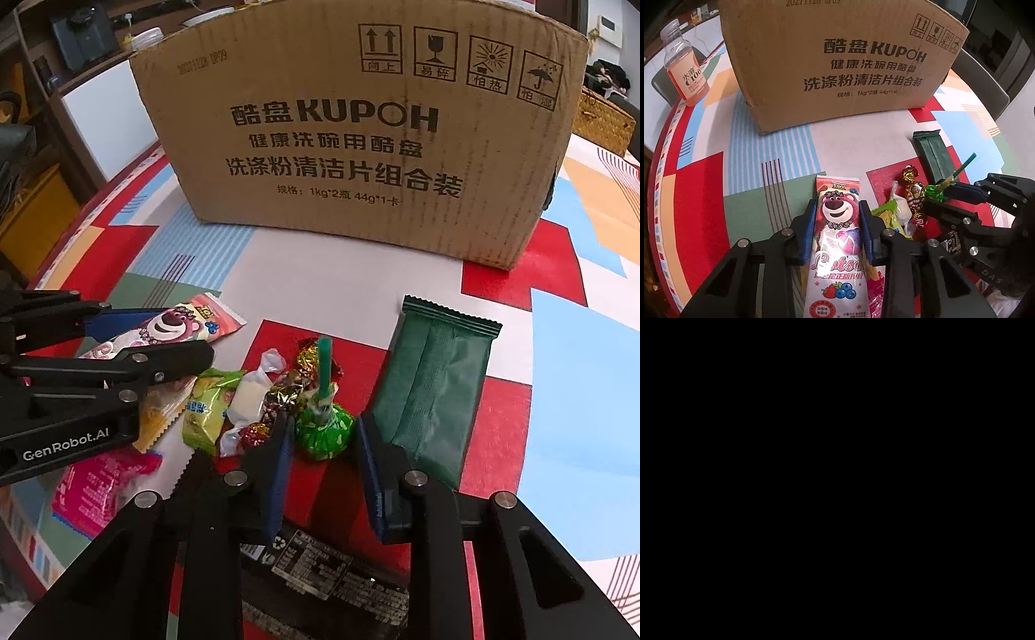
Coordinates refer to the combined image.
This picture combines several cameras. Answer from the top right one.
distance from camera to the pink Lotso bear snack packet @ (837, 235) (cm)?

9 cm.

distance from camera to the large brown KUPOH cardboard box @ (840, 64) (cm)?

10 cm.

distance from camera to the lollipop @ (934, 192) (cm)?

12 cm.

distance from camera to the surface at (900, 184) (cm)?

13 cm.

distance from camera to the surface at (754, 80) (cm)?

8 cm.

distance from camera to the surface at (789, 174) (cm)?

13 cm.

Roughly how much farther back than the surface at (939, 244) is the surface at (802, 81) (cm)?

4 cm.

